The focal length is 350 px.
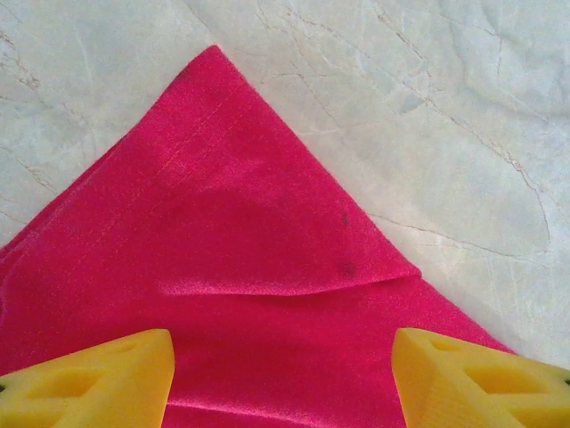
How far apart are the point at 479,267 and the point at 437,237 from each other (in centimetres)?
2.8

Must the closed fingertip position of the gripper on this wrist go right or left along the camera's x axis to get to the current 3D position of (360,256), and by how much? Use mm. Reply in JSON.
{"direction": "right", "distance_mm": 31}

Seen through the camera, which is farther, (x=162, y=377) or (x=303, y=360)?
(x=303, y=360)

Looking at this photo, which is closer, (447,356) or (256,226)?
(447,356)

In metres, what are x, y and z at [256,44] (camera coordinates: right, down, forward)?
(-0.008, -0.060, 0.123)

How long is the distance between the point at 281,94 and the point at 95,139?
0.07 m

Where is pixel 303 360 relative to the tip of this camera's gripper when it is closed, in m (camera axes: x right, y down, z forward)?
(0.009, 0.024, 0.048)

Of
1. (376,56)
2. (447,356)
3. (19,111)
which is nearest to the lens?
(447,356)

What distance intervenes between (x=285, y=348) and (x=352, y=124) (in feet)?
0.30

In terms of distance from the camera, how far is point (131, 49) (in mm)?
115

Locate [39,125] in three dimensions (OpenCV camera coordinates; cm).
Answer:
(-7.9, -3.0, 11.4)

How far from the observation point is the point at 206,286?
128mm

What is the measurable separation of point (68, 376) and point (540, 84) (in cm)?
19.6

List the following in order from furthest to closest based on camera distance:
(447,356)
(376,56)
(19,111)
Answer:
(376,56) > (19,111) > (447,356)

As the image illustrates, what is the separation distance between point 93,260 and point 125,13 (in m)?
0.08

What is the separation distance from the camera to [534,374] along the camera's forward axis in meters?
0.07

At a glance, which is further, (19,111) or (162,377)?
(19,111)

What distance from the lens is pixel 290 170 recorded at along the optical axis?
128 mm

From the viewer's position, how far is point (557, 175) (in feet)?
0.53

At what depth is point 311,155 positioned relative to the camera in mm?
133

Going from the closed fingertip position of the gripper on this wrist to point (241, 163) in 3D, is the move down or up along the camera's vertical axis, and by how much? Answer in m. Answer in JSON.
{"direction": "up", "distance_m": 0.054}

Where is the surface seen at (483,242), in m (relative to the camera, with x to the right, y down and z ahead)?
(0.093, 0.012, 0.159)

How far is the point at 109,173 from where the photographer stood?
119 millimetres

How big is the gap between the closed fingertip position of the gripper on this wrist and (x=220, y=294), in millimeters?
45

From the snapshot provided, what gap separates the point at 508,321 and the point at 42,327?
201 millimetres

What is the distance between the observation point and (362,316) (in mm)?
145

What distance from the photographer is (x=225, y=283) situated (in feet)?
0.42
